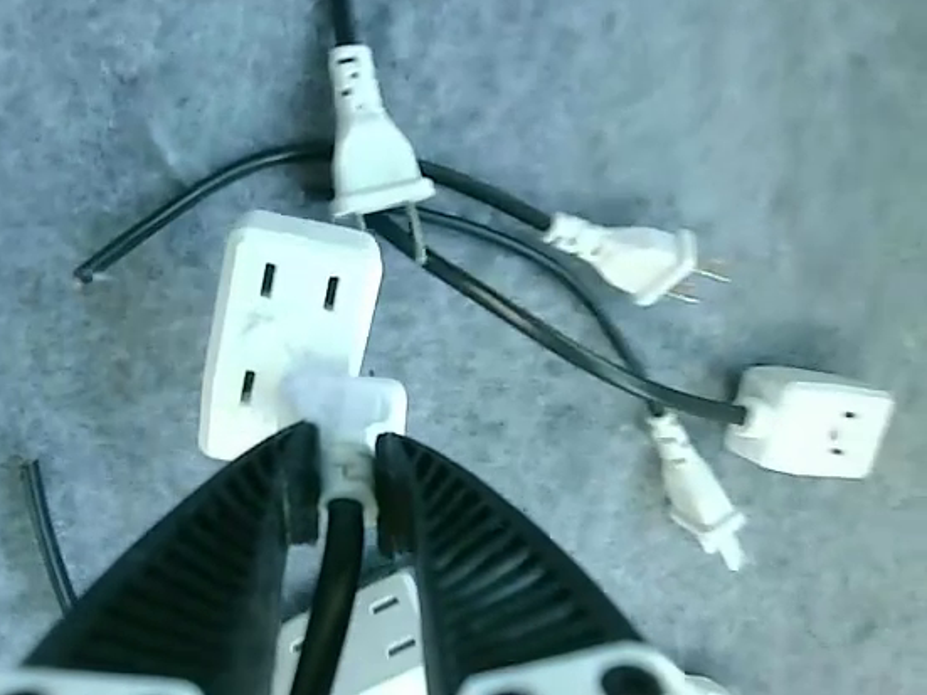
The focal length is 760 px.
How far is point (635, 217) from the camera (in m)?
0.216
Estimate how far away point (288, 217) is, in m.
0.153
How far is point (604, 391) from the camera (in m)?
0.223
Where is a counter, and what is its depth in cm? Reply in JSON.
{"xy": [21, 93], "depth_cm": 15.9}
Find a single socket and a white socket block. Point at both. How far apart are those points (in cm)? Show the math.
Single socket: pixel (816, 424), depth ≈ 22.8 cm
White socket block: pixel (280, 334), depth ≈ 14.5 cm
Offset in the image plane ≈ 15.0 cm
Depth offset = 22.8 − 14.5 = 8.3 cm
Total distance = √(offset in the image plane² + depth offset²) = √(15.0² + 8.3²) = 17.1 cm
